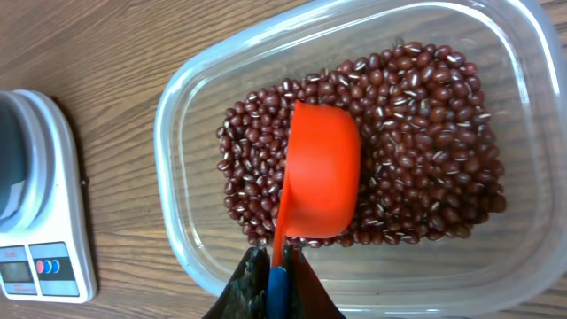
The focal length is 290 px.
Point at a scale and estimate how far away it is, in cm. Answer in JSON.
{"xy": [46, 261], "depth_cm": 28.4}
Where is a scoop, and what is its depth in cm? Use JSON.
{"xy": [317, 203], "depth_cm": 11.1}
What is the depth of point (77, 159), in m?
0.29
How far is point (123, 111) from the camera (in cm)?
26.3
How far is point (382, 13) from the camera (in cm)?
16.7
